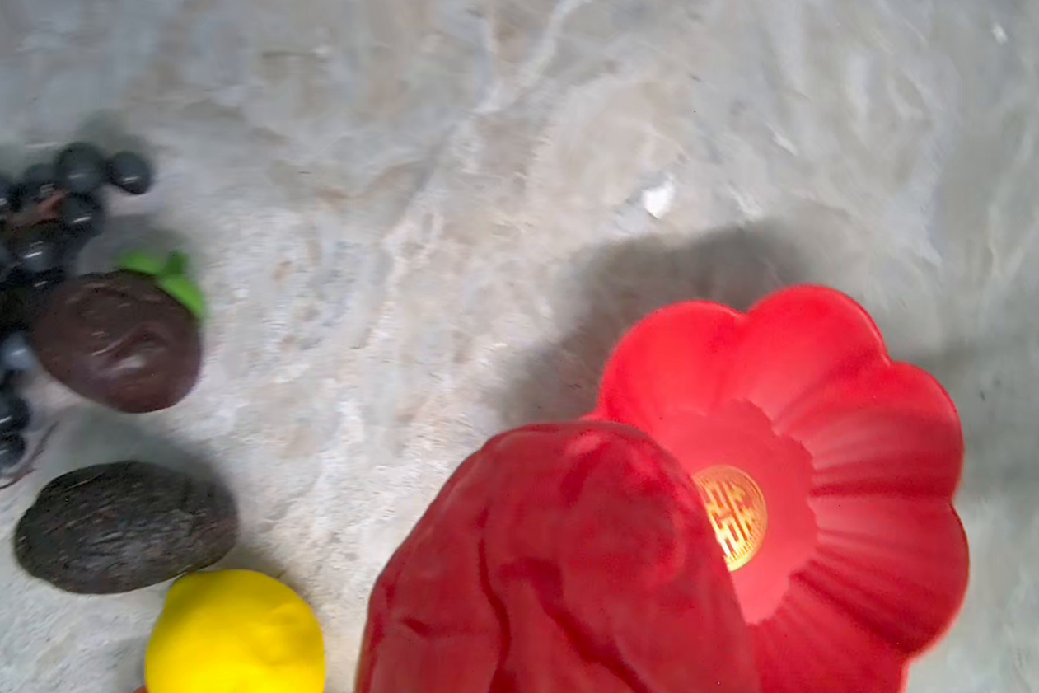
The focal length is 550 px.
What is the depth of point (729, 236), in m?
0.327
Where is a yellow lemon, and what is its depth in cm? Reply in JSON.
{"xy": [236, 670], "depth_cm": 24.3}
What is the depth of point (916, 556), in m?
0.324
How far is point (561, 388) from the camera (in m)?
0.316
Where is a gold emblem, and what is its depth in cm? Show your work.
Location: (737, 505)
Edges: (719, 465), (755, 555)
Size in the image = √((755 - 719)² + (555 - 465)²) = 97 px
Physical size ≈ 5.8 cm
Depth = focal length × physical size / size in the image = 550 × 5.8 / 97 = 32.9 cm
